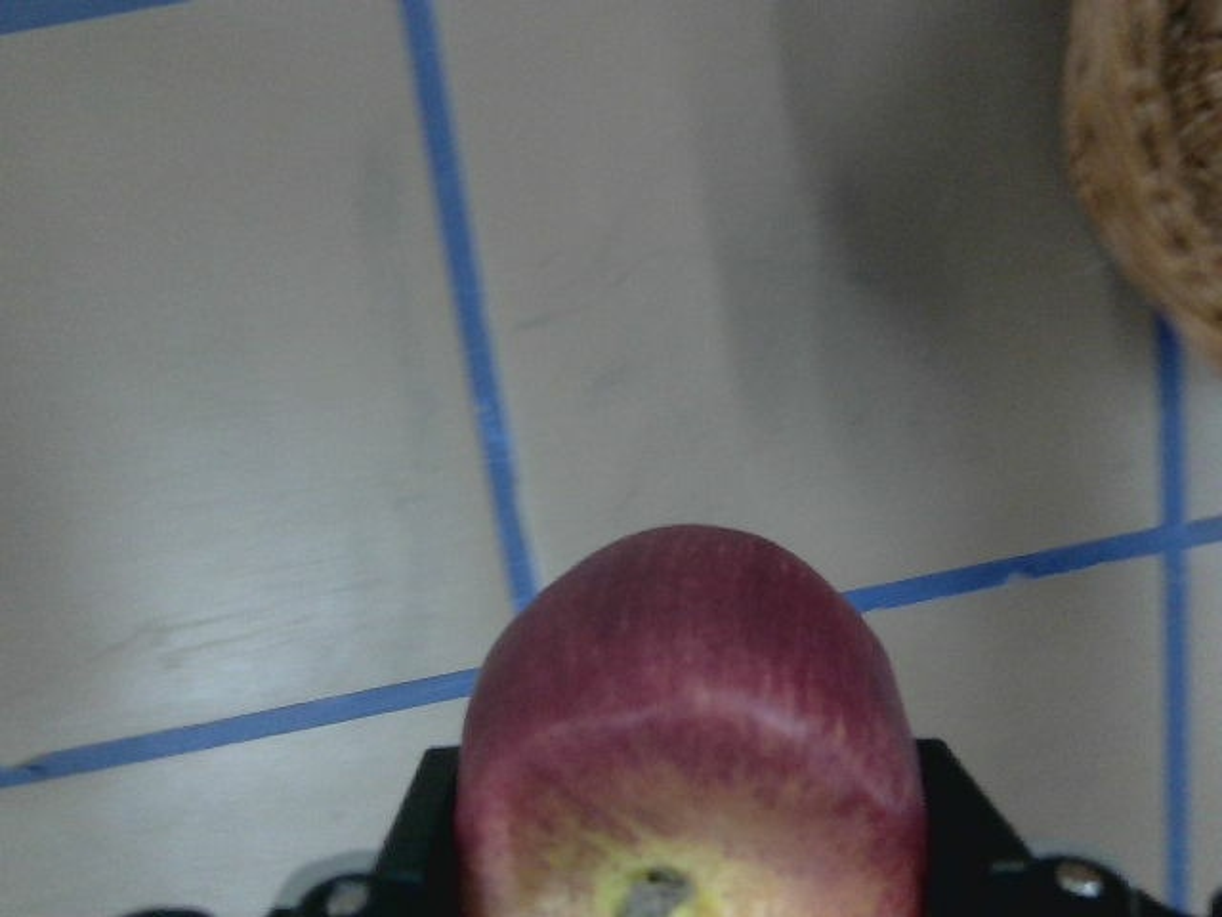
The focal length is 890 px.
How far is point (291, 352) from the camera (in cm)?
28.8
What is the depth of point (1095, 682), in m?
0.337
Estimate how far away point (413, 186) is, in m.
0.281
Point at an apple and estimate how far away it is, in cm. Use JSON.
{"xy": [690, 746], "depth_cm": 11.7}
